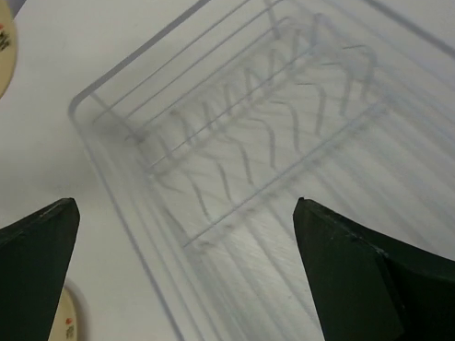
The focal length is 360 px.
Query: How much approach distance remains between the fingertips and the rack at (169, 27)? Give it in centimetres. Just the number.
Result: 40.4
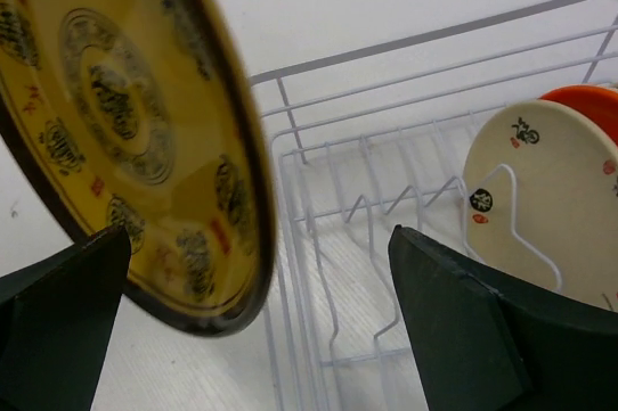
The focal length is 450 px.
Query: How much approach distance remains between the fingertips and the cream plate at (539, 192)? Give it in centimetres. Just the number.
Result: 8.7
